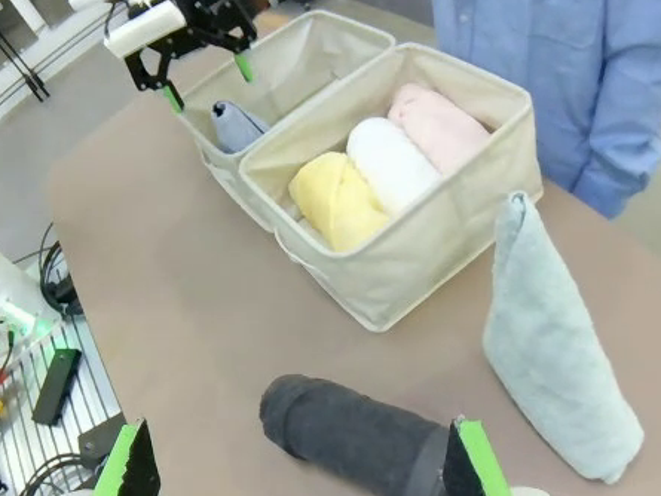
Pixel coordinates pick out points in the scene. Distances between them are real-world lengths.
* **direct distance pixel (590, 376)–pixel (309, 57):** 65 cm.
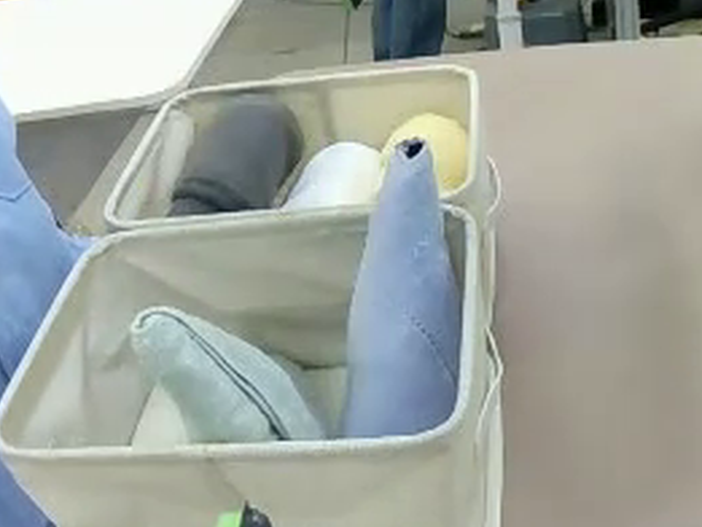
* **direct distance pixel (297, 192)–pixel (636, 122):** 38 cm.
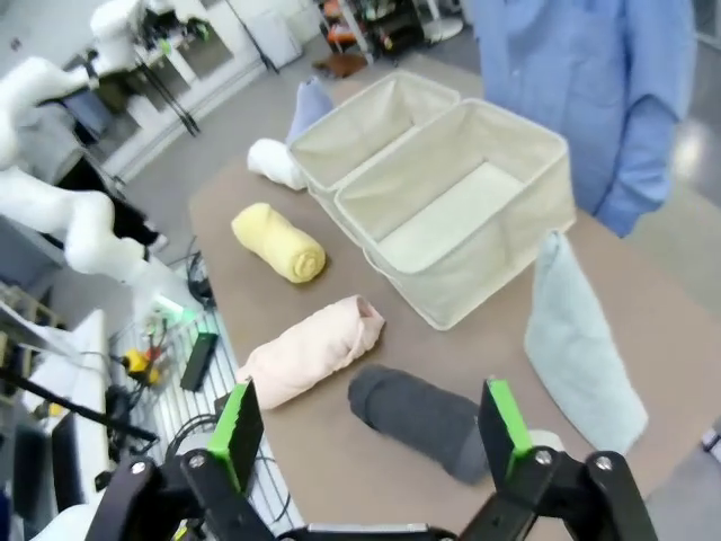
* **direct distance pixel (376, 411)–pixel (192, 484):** 40 cm.
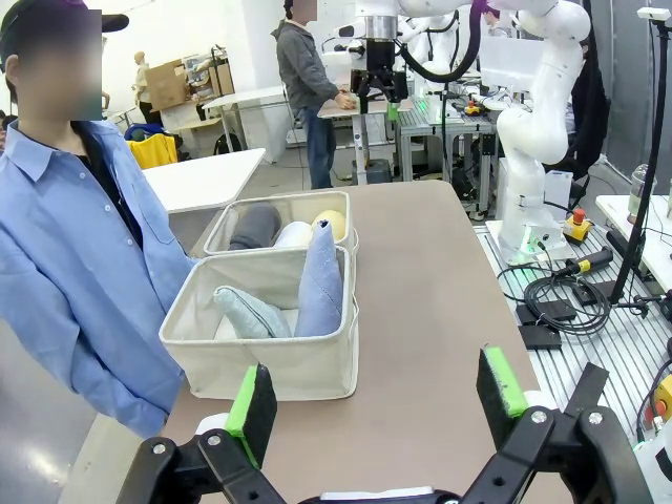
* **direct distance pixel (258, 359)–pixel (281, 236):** 37 cm.
